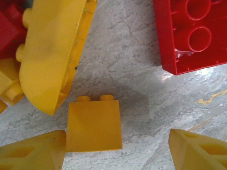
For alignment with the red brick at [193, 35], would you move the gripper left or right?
right
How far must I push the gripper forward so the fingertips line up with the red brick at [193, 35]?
1 centimetre
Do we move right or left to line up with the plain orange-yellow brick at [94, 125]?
left
